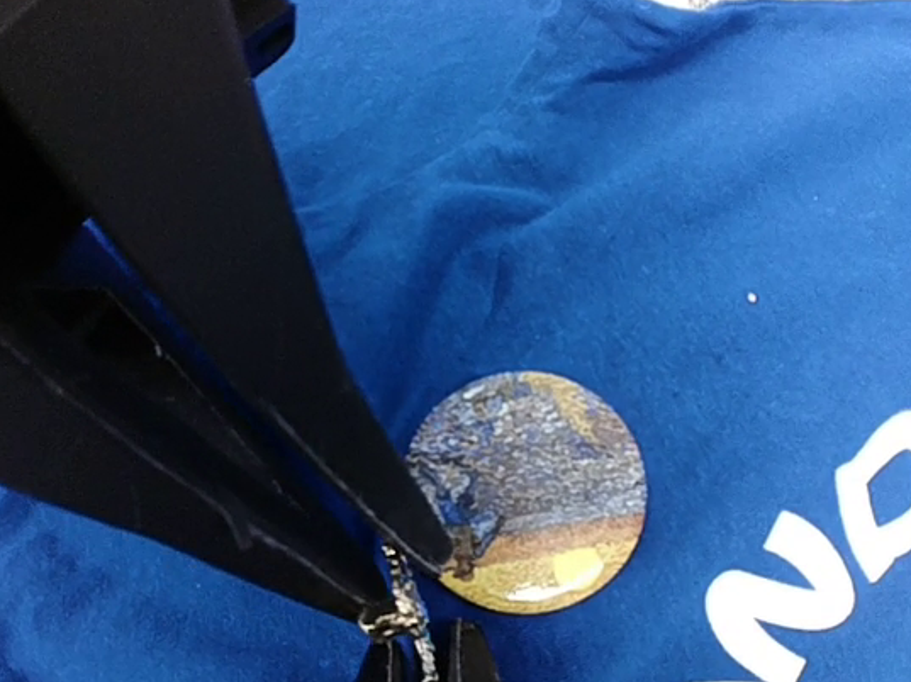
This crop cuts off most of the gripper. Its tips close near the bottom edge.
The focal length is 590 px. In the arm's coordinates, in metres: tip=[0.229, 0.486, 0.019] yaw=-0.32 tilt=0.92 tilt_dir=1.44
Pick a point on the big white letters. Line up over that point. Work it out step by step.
Big white letters: pixel (837, 598)
Spot straight below the gripper: (408, 667)
Gap right in the image ~ 0.079 m
Gap up in the image ~ 0.003 m
Image right, in the arm's axes = (cos(yaw), sin(yaw)) = (cos(-0.32), sin(-0.32)) = (0.949, -0.315)
Image up, in the arm's axes = (-sin(yaw), cos(yaw)) = (0.315, 0.949)
Move = gap right * image right + gap up * image up = 0.079 * (0.949, -0.315) + 0.003 * (0.315, 0.949) = (0.076, -0.022) m
Target = tip + move = (0.229, 0.486) + (0.076, -0.022) = (0.305, 0.464) m
Distance to move = sqrt(0.076**2 + (-0.022)**2) = 0.079 m
Lined up to begin with (within 0.02 m)? 0.079 >= 0.02, so no
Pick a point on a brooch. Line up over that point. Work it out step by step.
Brooch: pixel (531, 492)
Spot straight below the gripper: (408, 667)
Gap right in the image ~ 0.023 m
Gap up in the image ~ 0.029 m
Image right, in the arm's axes = (cos(yaw), sin(yaw)) = (cos(-0.32), sin(-0.32)) = (0.949, -0.315)
Image up, in the arm's axes = (-sin(yaw), cos(yaw)) = (0.315, 0.949)
Move = gap right * image right + gap up * image up = 0.023 * (0.949, -0.315) + 0.029 * (0.315, 0.949) = (0.031, 0.020) m
Target = tip + move = (0.229, 0.486) + (0.031, 0.020) = (0.260, 0.506) m
Distance to move = sqrt(0.031**2 + 0.020**2) = 0.037 m
Lined up to begin with (within 0.02 m)? 0.037 >= 0.02, so no
